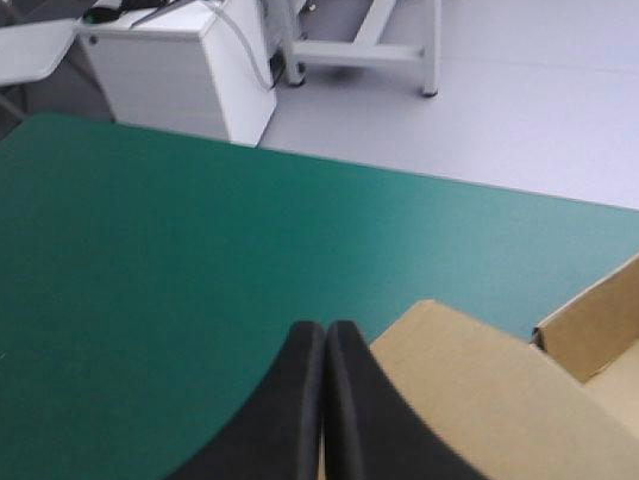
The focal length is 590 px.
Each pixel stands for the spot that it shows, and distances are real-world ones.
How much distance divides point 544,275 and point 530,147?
1.255 meters

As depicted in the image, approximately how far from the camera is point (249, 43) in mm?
1821

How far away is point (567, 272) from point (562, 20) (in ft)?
6.463

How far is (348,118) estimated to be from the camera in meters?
2.000

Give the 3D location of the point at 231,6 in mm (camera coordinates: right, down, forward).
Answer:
(-257, -681, 1687)

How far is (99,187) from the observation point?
83.9 centimetres

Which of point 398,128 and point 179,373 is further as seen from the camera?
point 398,128

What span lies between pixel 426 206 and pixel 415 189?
0.109ft

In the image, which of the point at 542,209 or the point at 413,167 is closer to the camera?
the point at 542,209

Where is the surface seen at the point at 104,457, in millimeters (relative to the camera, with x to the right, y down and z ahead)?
(-204, 206, 573)

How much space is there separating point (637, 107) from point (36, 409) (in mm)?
1917

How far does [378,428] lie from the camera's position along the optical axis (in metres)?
0.082

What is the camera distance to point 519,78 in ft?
6.761

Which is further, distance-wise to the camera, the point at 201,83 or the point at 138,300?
the point at 201,83

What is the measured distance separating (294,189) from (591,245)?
0.373 m

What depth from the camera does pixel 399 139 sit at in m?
1.895

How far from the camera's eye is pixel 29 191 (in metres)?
0.847

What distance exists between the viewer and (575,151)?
1775mm

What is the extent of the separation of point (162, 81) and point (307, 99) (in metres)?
0.571

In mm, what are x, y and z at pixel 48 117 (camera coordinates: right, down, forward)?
(-449, -203, 970)

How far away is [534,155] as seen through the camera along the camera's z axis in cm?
178.4
